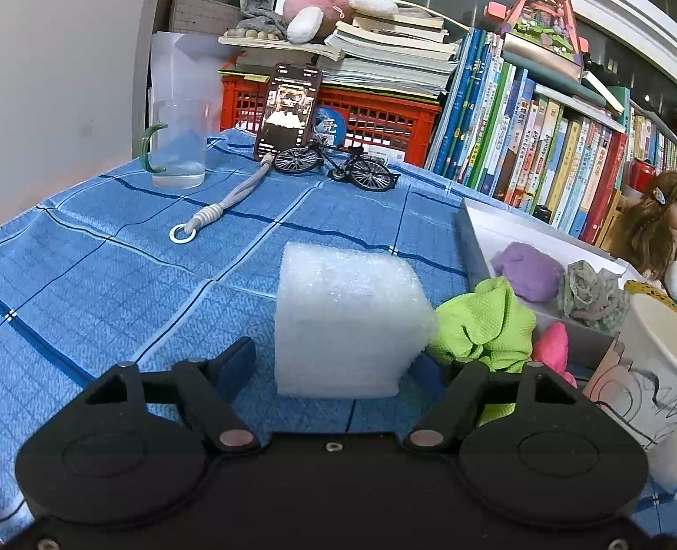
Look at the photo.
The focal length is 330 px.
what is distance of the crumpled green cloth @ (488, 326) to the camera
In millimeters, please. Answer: Depth: 145mm.
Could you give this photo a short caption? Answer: Gripper facing a white foam block
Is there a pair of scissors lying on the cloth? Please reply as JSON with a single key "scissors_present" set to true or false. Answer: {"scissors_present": false}
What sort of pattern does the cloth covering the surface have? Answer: It has a checked pattern of dark and pale lines on blue.
